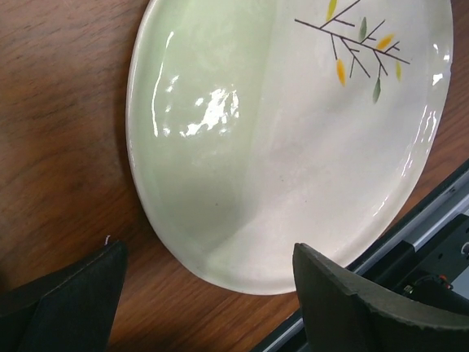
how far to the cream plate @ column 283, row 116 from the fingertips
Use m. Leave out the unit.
0.077
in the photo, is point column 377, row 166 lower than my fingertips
no
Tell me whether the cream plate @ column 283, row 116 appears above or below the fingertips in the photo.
above
